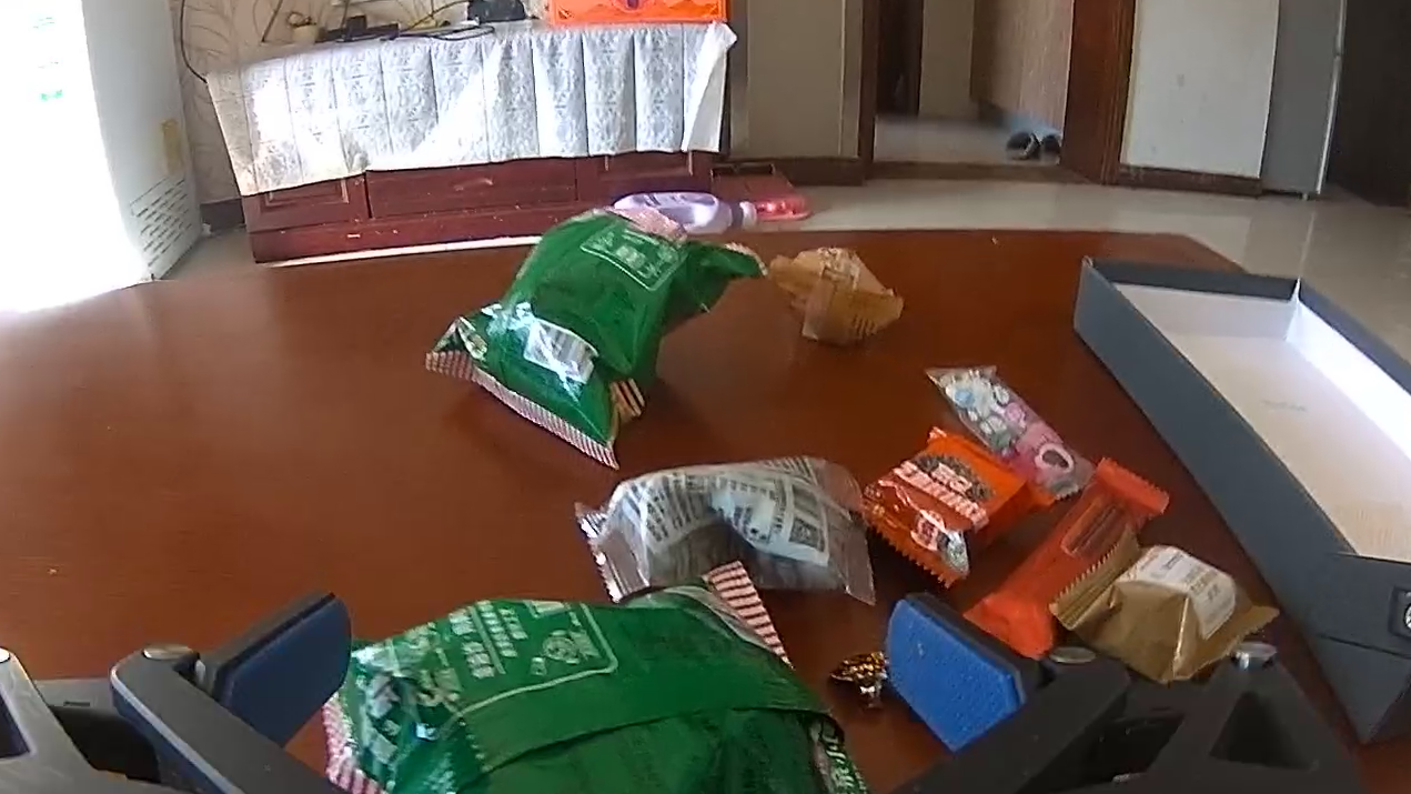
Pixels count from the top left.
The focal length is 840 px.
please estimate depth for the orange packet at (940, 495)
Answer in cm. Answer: 27.5 cm or so.
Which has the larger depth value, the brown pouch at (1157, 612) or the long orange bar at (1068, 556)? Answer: I think the long orange bar.
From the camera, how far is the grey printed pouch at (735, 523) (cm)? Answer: Around 25.3 cm.
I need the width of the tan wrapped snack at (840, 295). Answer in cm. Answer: About 4.3 cm across.
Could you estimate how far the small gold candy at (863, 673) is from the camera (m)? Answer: 0.230 m or so.
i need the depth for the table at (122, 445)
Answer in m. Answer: 0.361 m, roughly.
